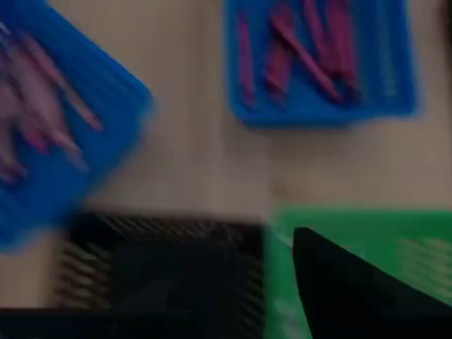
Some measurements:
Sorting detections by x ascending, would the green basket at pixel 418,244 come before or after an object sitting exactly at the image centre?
After
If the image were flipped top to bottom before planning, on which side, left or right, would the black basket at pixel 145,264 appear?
Left
